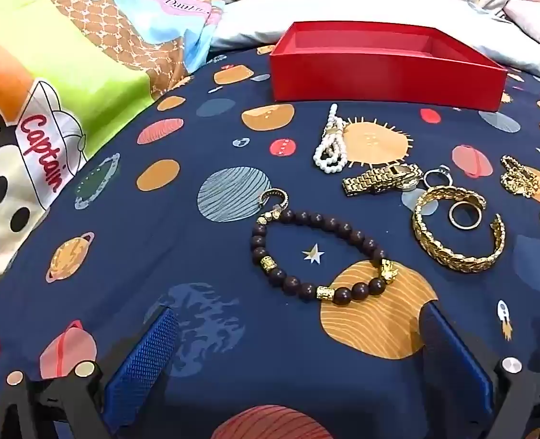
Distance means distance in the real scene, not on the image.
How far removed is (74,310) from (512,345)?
0.224 m

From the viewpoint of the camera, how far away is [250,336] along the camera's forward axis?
11.8cm

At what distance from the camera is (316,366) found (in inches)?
4.10

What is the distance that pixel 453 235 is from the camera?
13.9 cm

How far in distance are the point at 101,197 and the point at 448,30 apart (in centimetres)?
65.1

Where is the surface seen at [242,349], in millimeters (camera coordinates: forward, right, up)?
(113, -12, -53)

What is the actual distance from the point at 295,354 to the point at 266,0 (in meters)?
1.078

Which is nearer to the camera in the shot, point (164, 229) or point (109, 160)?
point (164, 229)

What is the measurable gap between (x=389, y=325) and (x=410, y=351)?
0.048ft

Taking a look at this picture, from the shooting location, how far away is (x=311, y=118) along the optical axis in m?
0.242

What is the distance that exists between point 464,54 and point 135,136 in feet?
1.342

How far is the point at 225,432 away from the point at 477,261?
137mm

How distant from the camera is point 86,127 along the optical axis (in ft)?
0.852

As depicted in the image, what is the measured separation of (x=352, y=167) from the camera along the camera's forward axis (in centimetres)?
18.9

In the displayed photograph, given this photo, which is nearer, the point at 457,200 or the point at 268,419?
the point at 268,419

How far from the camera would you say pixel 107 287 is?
5.69 inches

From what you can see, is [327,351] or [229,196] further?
[229,196]

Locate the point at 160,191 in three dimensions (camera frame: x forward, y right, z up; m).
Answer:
(0.197, -0.077, 0.020)

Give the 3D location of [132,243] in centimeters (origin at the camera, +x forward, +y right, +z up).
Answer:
(16.5, -8.4, -1.5)

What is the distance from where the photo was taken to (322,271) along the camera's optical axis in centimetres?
13.7

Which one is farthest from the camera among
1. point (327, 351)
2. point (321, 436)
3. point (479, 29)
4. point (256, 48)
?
point (479, 29)

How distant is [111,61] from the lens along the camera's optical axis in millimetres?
308

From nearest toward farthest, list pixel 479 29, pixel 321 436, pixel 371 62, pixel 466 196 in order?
1. pixel 321 436
2. pixel 466 196
3. pixel 371 62
4. pixel 479 29
